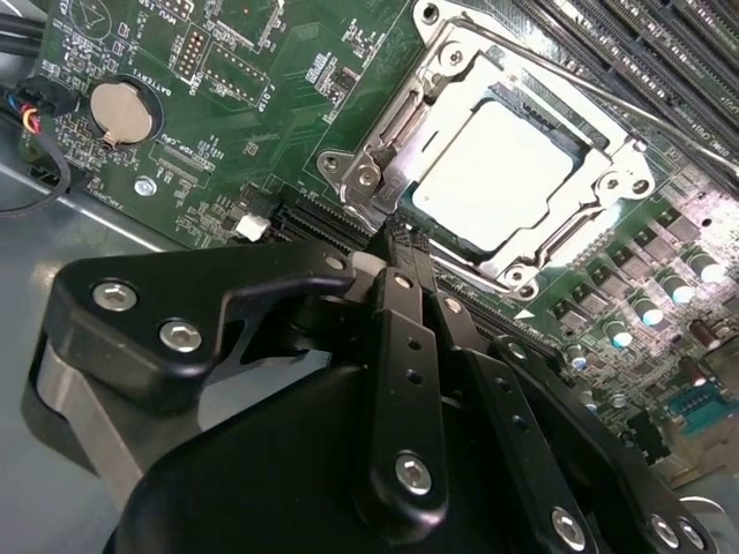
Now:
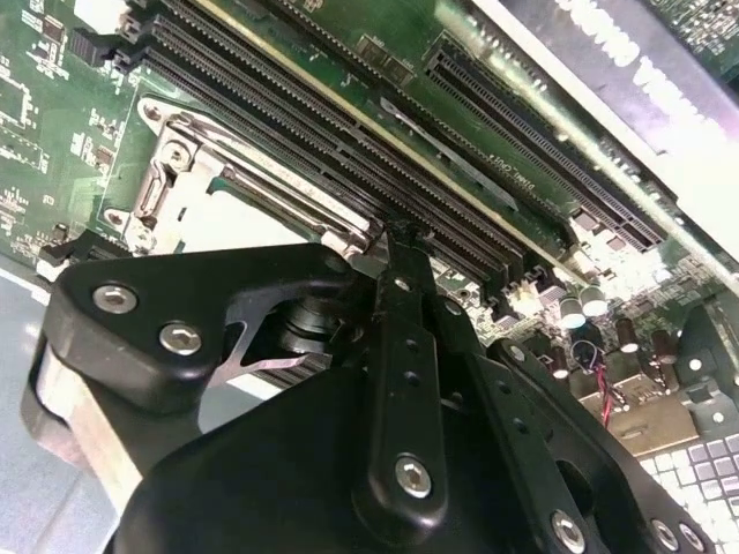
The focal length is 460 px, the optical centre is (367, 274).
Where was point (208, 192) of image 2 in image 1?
[473, 107]
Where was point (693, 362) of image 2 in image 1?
out of view
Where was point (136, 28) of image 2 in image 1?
out of view
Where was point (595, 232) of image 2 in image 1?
out of view
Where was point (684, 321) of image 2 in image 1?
out of view
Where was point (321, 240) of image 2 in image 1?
[585, 161]
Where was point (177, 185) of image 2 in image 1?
[438, 101]
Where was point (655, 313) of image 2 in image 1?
out of view
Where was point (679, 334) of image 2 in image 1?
out of view
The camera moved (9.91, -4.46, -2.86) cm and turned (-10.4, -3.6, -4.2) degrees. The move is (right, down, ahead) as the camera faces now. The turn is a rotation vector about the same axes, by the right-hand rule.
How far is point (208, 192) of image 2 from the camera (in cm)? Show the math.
Same point in image 1: (473, 107)
Lens distortion: small
Without the rotation = (473, 107) rotated by (10.4, 3.6, 4.2) degrees = (532, 11)
Disparity in x = 532 - 208 = 324 px
Pixels from centre = 532 - 367 = 165 px
Depth = (focal length * move right - pixels from centre * move ahead) / disparity = (460 * 9.91 - 165 * (-2.86)) / 324 = (4558.6 - (-471.9)) / 324 = 5030.5 / 324 = 15.5 cm
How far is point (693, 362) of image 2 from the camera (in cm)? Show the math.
Same point in image 1: out of view, so can't triangulate
Depth: about 16.9 cm
